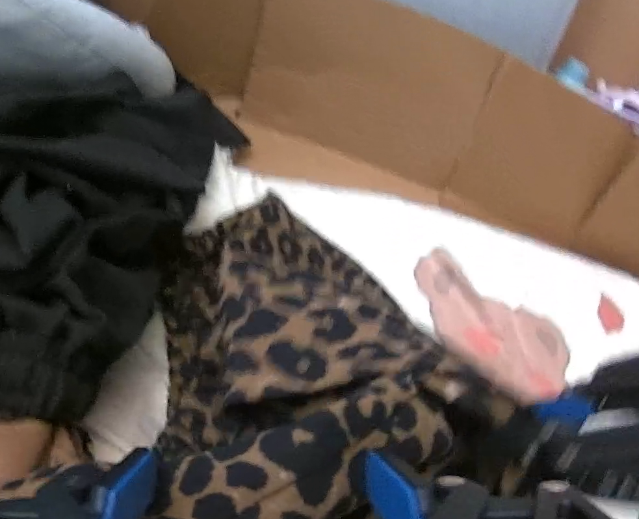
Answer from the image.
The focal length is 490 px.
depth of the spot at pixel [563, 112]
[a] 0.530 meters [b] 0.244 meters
a
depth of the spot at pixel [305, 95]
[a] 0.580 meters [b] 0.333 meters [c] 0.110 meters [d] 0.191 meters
a
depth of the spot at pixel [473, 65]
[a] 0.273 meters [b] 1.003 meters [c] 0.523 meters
c
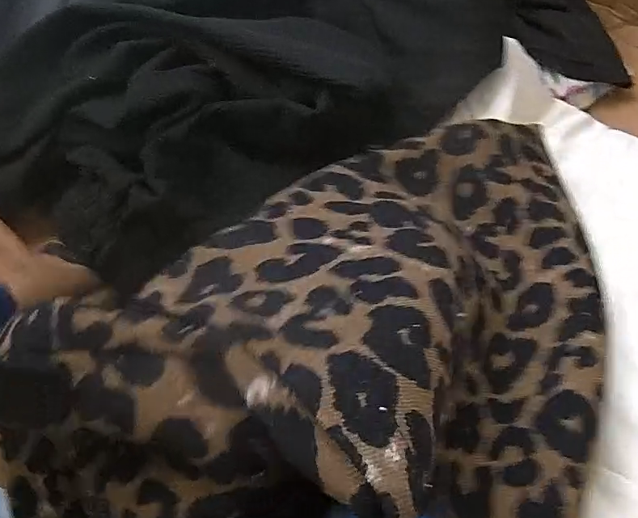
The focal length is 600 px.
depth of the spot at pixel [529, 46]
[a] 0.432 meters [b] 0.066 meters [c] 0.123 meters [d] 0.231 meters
a
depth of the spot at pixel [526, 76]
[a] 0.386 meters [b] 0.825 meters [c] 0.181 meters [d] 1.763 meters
a
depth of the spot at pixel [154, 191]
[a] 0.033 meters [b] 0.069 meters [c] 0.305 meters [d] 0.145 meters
c
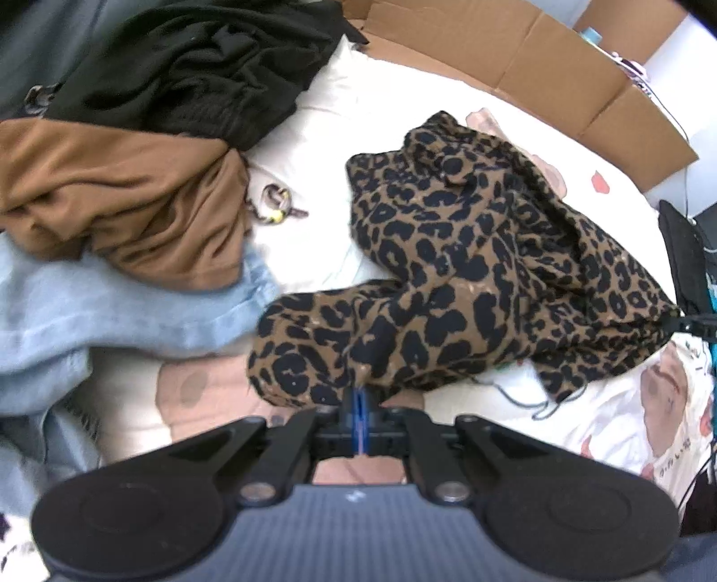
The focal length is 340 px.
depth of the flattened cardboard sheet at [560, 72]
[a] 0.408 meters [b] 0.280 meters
a
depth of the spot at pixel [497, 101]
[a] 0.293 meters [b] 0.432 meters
b
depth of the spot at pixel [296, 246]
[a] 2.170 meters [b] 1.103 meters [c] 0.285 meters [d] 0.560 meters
c
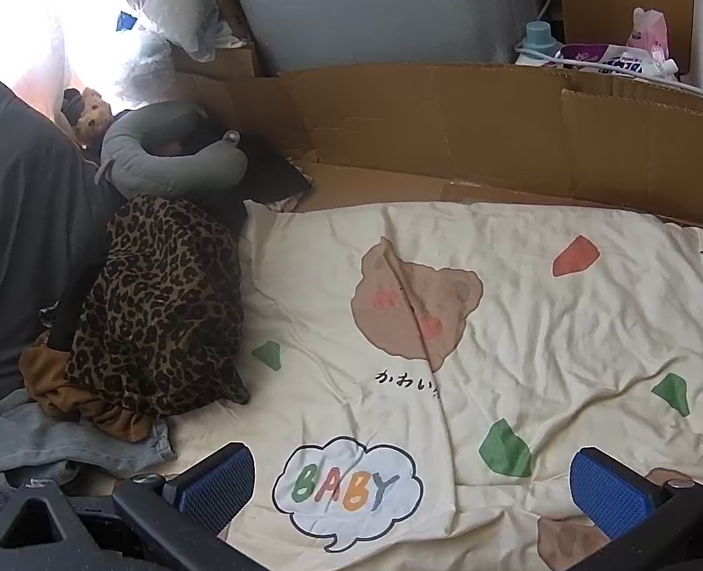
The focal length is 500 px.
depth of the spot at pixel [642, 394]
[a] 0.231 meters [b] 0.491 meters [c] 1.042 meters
b
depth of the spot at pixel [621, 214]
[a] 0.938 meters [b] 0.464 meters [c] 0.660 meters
c
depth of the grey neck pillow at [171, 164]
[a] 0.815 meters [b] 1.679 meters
a
